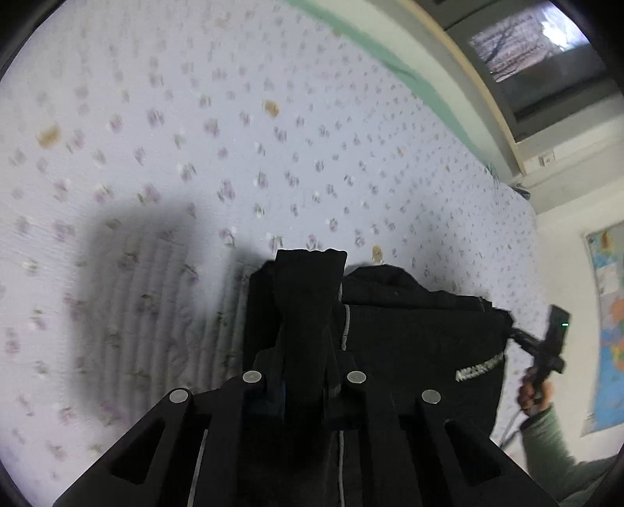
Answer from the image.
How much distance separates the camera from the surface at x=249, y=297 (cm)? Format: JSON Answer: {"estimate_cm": 17.7}
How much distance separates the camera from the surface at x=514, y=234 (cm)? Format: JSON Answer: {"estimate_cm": 59.0}
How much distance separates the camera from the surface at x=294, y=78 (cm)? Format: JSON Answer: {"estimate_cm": 25.1}
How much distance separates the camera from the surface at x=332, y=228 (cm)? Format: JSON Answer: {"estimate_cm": 24.6}
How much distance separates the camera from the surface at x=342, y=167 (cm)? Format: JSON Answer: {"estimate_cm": 27.0}
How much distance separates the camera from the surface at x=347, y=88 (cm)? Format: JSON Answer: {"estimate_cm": 30.8}
